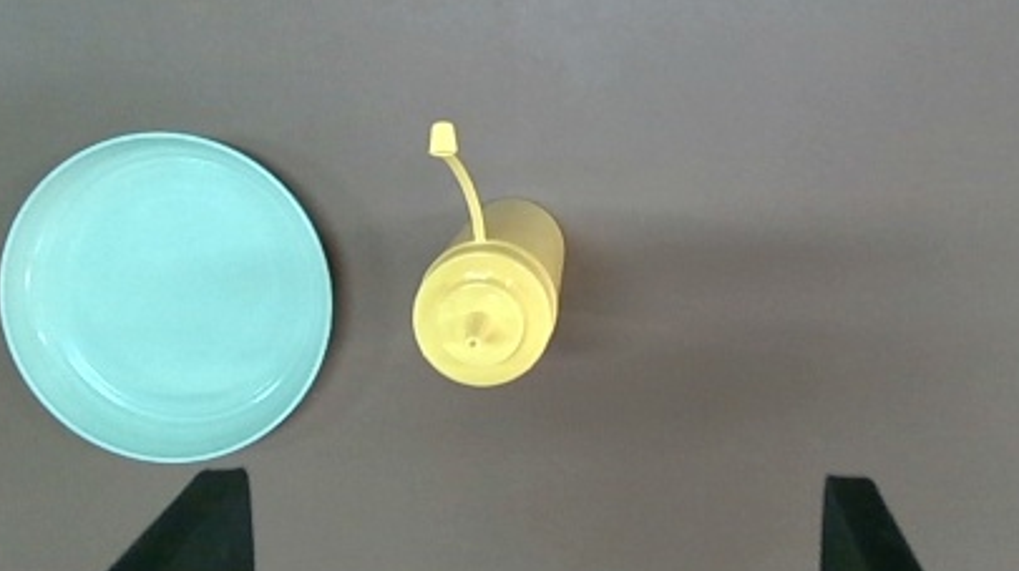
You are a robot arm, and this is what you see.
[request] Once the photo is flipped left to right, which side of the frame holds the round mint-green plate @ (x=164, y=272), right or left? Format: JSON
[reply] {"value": "right"}
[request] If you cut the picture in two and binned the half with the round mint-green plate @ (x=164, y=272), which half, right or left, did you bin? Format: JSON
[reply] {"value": "left"}
